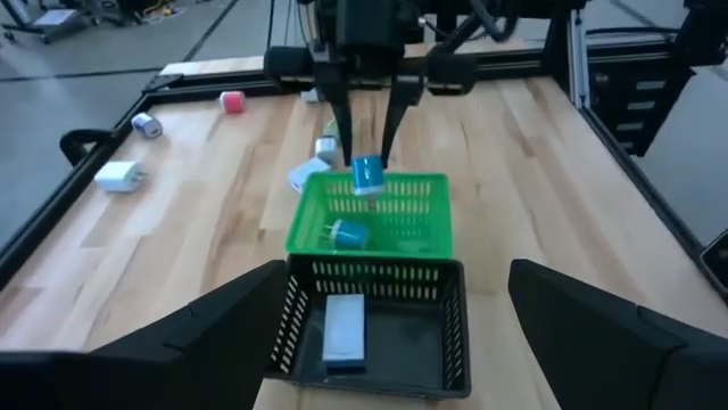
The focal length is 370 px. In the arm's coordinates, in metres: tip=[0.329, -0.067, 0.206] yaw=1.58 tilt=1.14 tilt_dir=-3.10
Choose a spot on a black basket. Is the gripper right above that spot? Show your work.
Black basket: pixel (298, 325)
Where the gripper would land: below the picture
Error right in the picture ≈ -0.089 m
Error up in the picture ≈ 0.098 m
Picture right, in the arm's axes = (cos(yaw), sin(yaw)) = (cos(1.58), sin(1.58)) = (-0.009, 1.000)
Picture up, in the arm's axes = (-sin(yaw), cos(yaw)) = (-1.000, -0.009)
Move = error right × picture right + error up × picture up = -0.089 × (-0.009, 1.000) + 0.098 × (-1.000, -0.009) = (-0.097, -0.090) m
Goal = tip + move = (0.329, -0.067) + (-0.097, -0.090) = (0.232, -0.157) m
Distance to move = √((-0.097)² + (-0.090)²) = 0.132 m
Lined up (within 0.02 m)? 0.132 ≥ 0.02, so no
